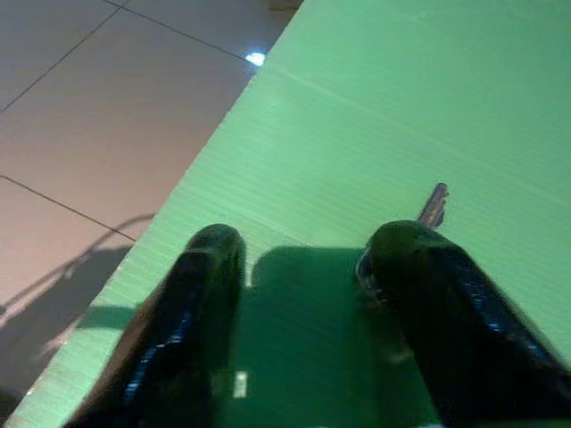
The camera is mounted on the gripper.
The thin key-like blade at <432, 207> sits 11.6 cm from the camera.
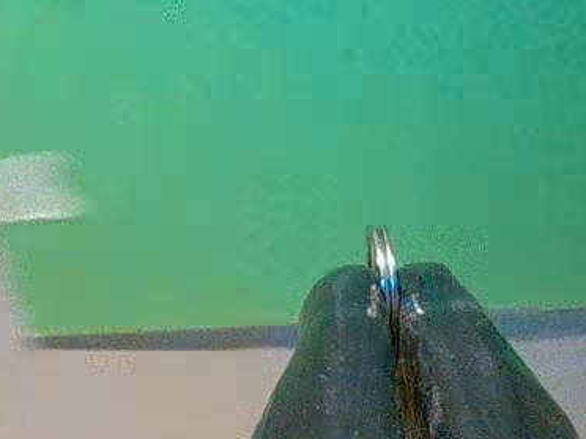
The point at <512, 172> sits 36.9 cm from the camera.
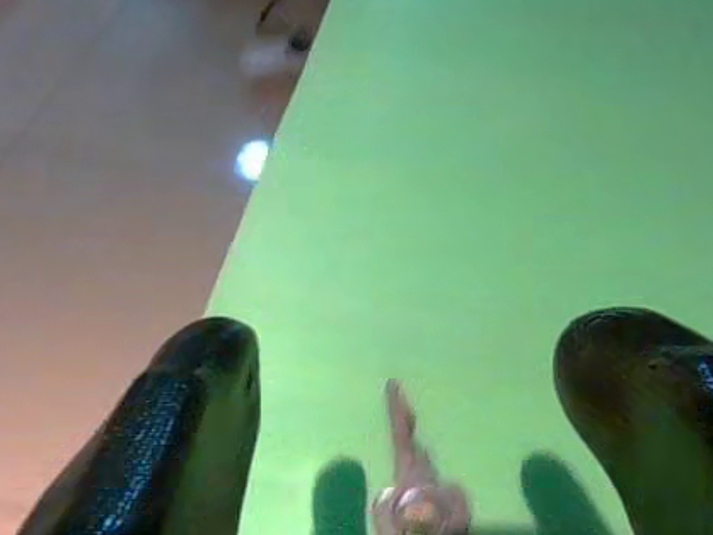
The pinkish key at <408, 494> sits 18.6 cm from the camera.
